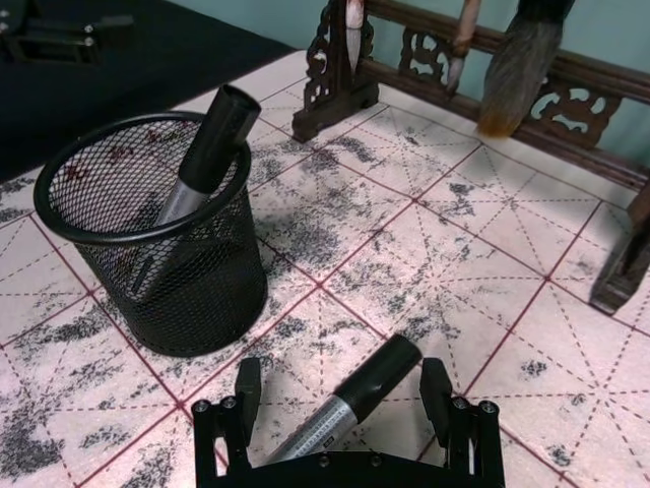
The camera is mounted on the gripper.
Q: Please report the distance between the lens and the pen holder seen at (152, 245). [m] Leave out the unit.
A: 0.156
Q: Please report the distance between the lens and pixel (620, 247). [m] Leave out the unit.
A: 0.262
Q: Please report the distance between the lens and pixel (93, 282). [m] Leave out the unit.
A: 0.251
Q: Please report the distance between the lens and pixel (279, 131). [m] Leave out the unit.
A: 0.359
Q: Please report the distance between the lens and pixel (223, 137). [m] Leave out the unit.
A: 0.164
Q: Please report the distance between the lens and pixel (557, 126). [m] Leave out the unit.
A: 0.240
